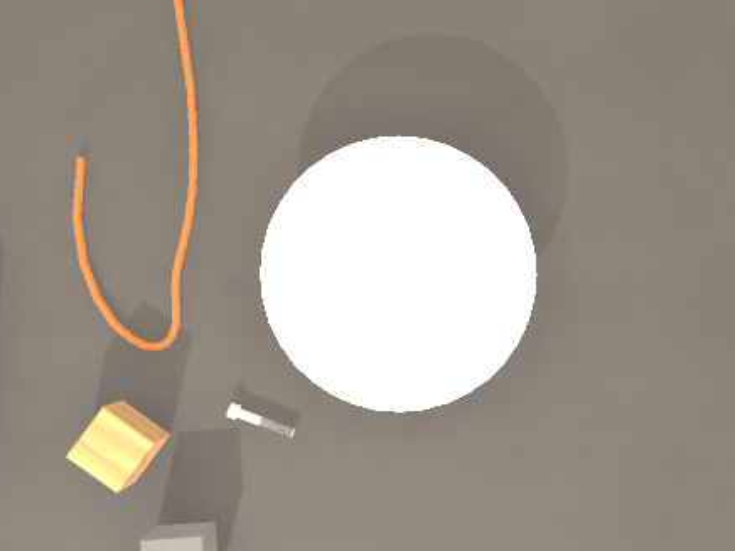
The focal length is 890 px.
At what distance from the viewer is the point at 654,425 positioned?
45.5 cm

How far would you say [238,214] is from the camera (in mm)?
471

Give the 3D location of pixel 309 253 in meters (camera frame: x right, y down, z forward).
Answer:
(-0.028, -0.011, 0.457)

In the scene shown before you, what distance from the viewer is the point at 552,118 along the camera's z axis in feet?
1.52

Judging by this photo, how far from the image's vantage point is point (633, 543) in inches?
17.83

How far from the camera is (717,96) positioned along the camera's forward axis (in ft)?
1.51

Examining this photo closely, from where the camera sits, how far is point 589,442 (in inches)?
17.96

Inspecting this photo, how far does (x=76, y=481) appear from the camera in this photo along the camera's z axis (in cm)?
47.0

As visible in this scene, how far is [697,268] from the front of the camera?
45.6 centimetres

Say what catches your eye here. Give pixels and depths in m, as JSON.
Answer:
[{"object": "bowl", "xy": [398, 273], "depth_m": 0.461}, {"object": "bolt", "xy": [257, 420], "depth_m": 0.460}]
